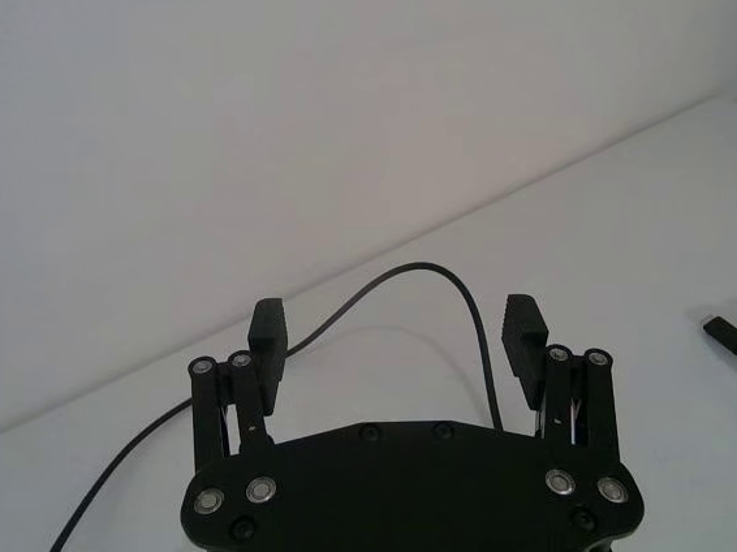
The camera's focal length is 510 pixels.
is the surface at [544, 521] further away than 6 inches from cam no
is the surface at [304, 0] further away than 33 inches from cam no
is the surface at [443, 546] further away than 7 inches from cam no
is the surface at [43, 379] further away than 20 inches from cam no
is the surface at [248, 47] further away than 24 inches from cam no
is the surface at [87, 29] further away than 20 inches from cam no
